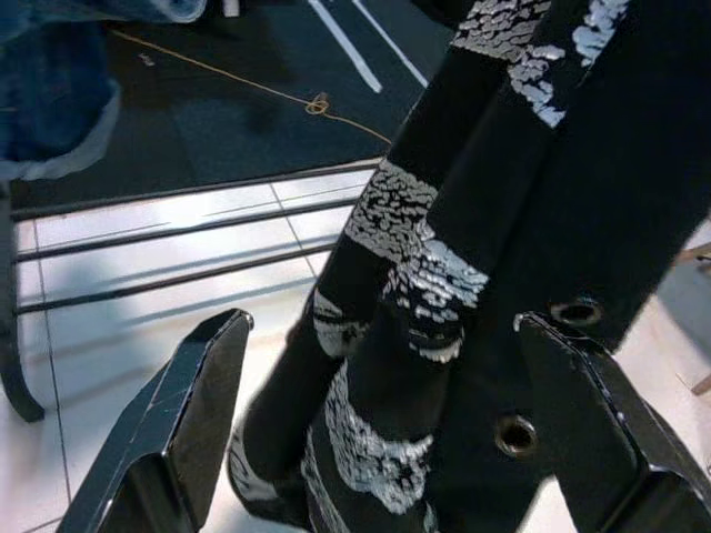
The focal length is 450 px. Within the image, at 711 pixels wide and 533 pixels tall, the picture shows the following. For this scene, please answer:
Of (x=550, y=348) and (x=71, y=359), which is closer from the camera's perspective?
(x=550, y=348)

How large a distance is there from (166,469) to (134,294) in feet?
3.027

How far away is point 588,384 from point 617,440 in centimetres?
1.1

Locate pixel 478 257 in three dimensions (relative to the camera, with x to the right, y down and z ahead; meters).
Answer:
(0.033, -0.002, 0.124)

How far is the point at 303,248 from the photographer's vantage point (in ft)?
3.426

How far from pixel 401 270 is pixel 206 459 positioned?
0.248 ft

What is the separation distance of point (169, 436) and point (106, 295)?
93.0 cm

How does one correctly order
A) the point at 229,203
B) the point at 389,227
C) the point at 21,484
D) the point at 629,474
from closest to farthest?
the point at 629,474 < the point at 389,227 < the point at 21,484 < the point at 229,203

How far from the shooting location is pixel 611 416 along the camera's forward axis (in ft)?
0.239

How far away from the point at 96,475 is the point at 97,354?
88.2 centimetres

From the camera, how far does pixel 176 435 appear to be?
6.8 cm

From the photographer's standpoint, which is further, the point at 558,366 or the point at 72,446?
the point at 72,446

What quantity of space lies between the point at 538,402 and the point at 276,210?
3.352 ft

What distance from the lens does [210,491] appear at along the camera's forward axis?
0.269 ft

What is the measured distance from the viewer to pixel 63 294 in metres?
0.856

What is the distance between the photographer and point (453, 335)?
127 millimetres

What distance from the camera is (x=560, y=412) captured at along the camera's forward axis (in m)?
0.088

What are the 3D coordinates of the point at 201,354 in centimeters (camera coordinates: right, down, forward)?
(-2.9, 1.7, 8.4)

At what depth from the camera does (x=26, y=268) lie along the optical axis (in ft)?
2.843

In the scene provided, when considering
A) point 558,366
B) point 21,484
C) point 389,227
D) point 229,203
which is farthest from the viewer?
point 229,203

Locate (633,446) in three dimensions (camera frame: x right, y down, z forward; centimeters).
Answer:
(4.2, 2.8, 6.8)

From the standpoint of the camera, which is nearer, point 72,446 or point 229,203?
point 72,446

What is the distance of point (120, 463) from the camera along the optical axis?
6.4cm
